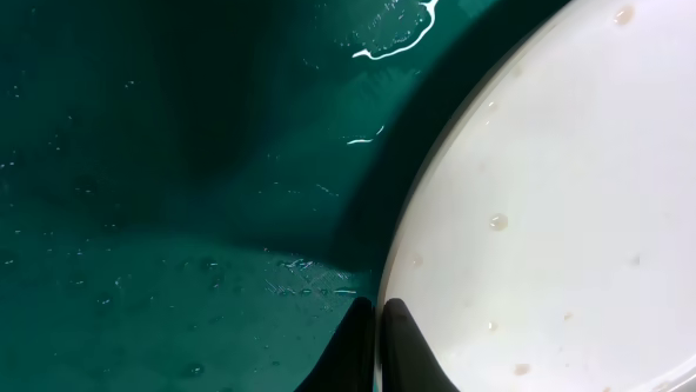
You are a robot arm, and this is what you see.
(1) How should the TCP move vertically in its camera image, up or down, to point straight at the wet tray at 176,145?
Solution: Up
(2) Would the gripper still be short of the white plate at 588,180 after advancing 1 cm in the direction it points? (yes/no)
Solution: Yes
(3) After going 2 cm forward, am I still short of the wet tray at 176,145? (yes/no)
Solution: No
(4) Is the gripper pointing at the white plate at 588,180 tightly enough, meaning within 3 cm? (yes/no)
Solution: No
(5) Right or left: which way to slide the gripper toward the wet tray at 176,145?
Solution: Left
